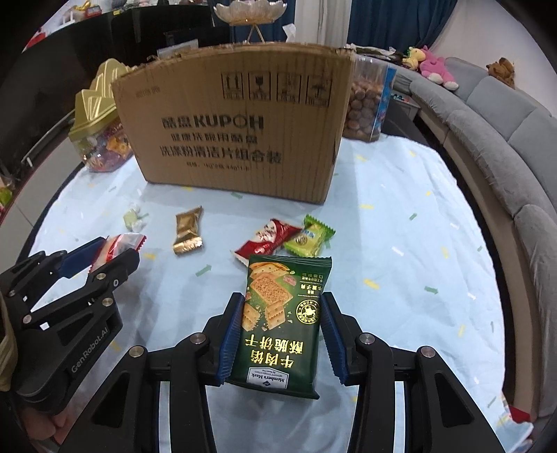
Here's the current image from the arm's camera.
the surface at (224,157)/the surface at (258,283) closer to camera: The surface at (258,283).
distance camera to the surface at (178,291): 16 cm.
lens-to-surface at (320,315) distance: 11 cm.
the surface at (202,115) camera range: 15 cm.
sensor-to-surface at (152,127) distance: 17 cm.
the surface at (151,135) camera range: 18 cm.
